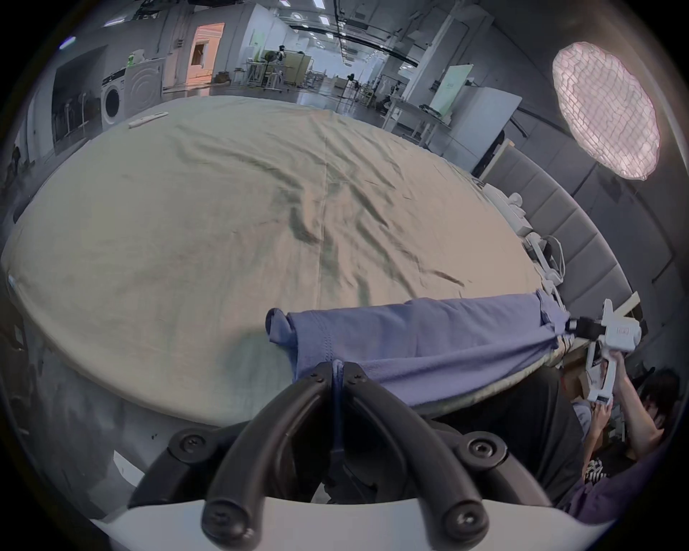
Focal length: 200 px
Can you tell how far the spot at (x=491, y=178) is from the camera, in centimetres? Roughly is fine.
103
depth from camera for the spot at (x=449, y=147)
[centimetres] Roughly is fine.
290
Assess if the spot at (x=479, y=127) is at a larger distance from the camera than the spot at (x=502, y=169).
yep
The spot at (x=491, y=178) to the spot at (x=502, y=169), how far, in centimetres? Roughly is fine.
11
